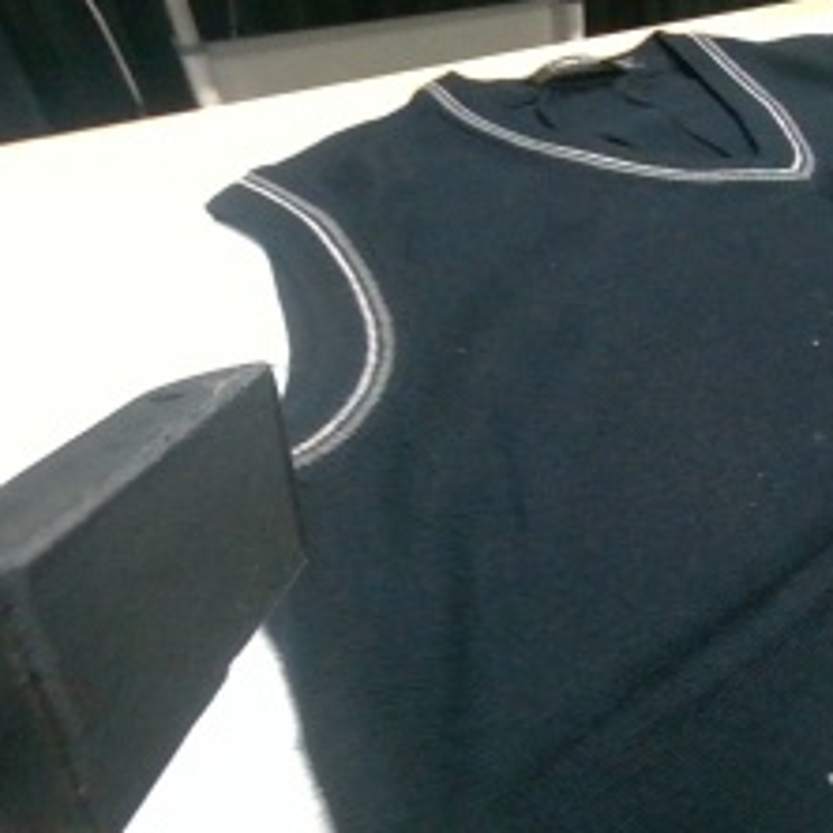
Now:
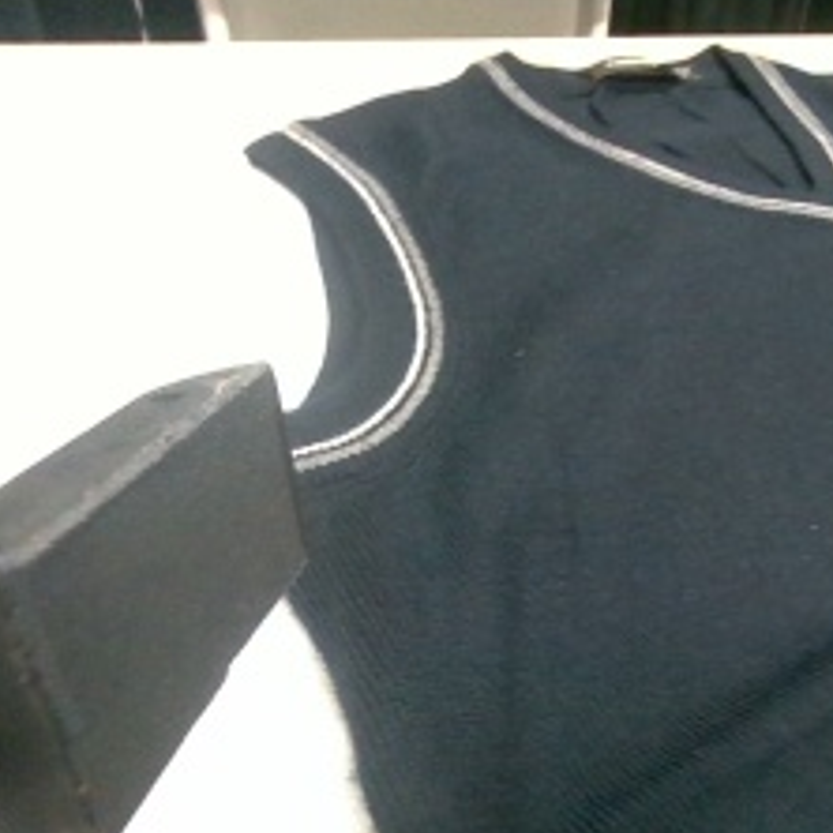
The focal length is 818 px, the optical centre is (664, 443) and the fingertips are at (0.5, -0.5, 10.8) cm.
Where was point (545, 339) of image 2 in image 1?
[490, 335]
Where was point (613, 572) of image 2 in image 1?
[560, 541]
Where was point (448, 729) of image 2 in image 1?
[391, 696]
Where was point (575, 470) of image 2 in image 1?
[521, 452]
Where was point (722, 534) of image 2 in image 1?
[668, 493]
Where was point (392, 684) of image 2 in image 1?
[332, 660]
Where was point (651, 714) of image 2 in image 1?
[599, 667]
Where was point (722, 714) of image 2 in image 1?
[666, 658]
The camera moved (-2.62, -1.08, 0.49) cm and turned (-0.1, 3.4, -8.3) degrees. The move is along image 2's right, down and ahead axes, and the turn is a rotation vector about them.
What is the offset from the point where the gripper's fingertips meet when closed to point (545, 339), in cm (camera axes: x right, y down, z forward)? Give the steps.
Same point in image 1: (490, 335)
Lens distortion: small
Corrected for the turn = (490, 335) rotated by (0.1, -3.4, 8.3) degrees = (457, 304)
Disparity in x = 457 - 545 = -88 px
Pixels from centre = 457 - 664 = -207 px
Depth = (focal length · move right - pixels from centre · move ahead) / disparity = (818 · (-2.62) - (-207) · 0.49) / (-88) = (-2143.16 - (-101.43)) / (-88) = -2041.73 / (-88) = 23.2 cm
Right of the camera = (x - centre x) · depth / focal length = (545 - 664) · 23.2 / 818 = -3.4 cm
Down from the camera = (y - centre y) · depth / focal length = (339 - 443) · 23.2 / 818 = -2.9 cm
From the fingertips = (right, down, depth) - fingertips = (-3.4, -2.9, 23.2) - (0.5, -0.5, 10.8) = (-3.9, -2.4, 12.4) cm
If I closed now, would that point be between the fingertips? no
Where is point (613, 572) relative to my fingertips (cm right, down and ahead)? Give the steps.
Same point in image 1: (560, 541)
Lens distortion: small
Corrected for the turn = (560, 541) rotated by (0.1, -3.4, 8.3) degrees = (497, 521)
Disparity in x = 497 - 613 = -116 px
Pixels from centre = 497 - 664 = -167 px
Depth = (focal length · move right - pixels from centre · move ahead) / disparity = (818 · (-2.62) - (-167) · 0.49) / (-116) = (-2143.16 - (-81.83)) / (-116) = -2061.33 / (-116) = 17.8 cm
Right of the camera = (x - centre x) · depth / focal length = (613 - 664) · 17.8 / 818 = -1.1 cm
Down from the camera = (y - centre y) · depth / focal length = (572 - 443) · 17.8 / 818 = 2.8 cm
From the fingertips = (right, down, depth) - fingertips = (-1.1, 2.8, 17.8) - (0.5, -0.5, 10.8) = (-1.6, 3.3, 7.0) cm
If I closed now, would that point be between the fingertips? no
